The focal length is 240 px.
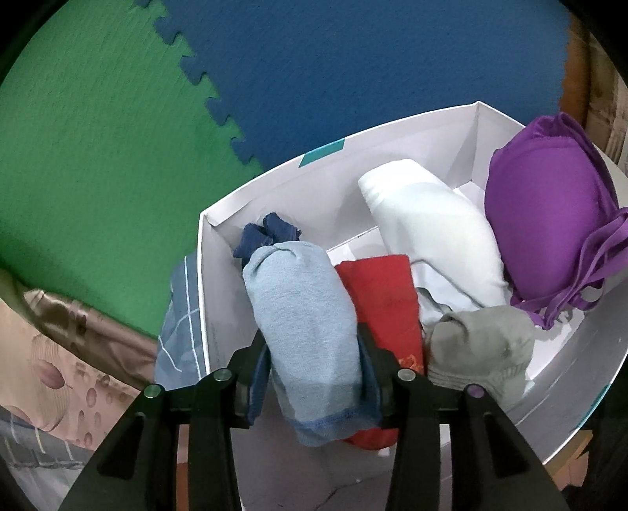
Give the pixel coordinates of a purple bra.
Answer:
(542, 220)

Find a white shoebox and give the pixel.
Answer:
(275, 185)

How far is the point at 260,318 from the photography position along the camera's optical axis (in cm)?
10.5

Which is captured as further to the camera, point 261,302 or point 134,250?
point 134,250

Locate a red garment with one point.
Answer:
(383, 291)

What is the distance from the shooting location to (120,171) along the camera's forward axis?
0.877ft

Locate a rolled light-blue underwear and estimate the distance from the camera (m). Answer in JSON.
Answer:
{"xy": [302, 315], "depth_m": 0.102}

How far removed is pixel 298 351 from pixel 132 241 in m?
0.441

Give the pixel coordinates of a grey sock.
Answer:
(483, 346)

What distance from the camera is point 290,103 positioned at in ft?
0.960

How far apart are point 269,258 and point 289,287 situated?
0.064 feet

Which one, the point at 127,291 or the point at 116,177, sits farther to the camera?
the point at 127,291

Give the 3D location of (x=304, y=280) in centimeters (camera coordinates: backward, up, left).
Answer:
(-10.7, -0.6, 0.4)

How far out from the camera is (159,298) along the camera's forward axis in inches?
19.46

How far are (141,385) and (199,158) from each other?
487 millimetres

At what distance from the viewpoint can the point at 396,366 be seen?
3.36 inches

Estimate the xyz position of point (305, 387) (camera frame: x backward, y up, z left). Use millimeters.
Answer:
(-92, -50, 3)

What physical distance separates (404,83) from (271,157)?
0.848 ft

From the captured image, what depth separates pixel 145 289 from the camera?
454 mm

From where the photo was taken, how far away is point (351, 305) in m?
0.112

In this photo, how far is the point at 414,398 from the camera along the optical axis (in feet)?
0.215

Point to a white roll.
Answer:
(432, 232)

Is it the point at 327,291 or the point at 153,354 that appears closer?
the point at 327,291
